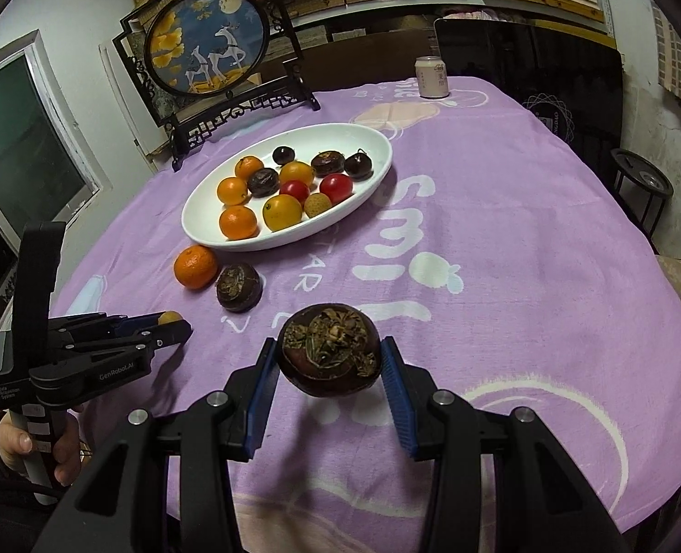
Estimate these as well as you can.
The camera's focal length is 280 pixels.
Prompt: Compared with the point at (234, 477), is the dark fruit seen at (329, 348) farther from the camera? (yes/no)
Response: no

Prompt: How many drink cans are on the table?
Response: There is one drink can on the table.

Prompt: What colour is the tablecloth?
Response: The tablecloth is purple.

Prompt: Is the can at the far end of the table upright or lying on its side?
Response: Upright.

